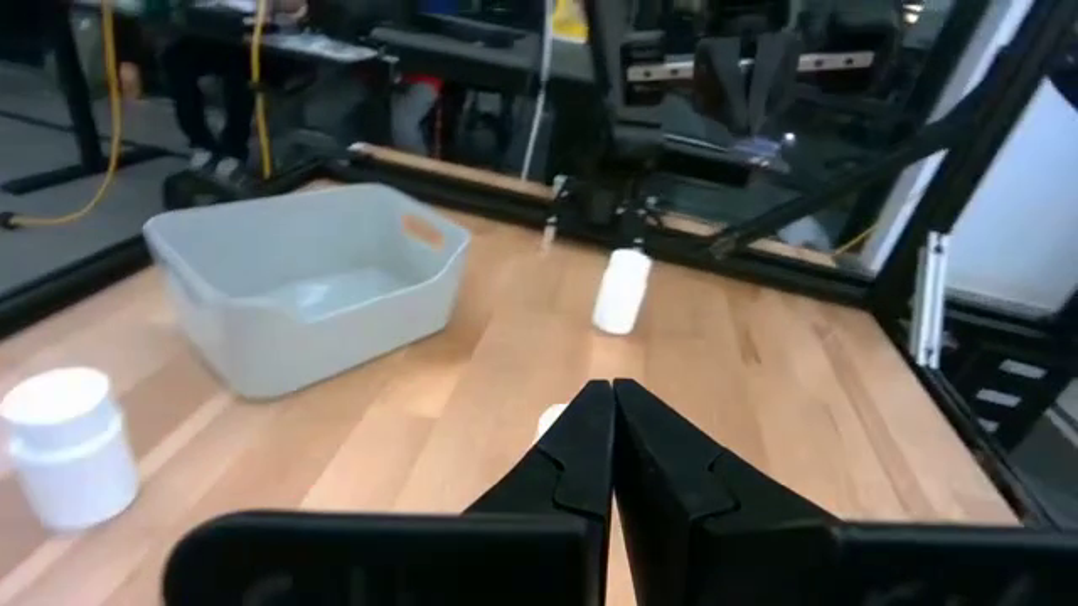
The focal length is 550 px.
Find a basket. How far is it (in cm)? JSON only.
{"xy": [312, 275], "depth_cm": 47.9}
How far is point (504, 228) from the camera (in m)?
0.667
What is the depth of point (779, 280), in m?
0.657
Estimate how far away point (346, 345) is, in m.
0.373
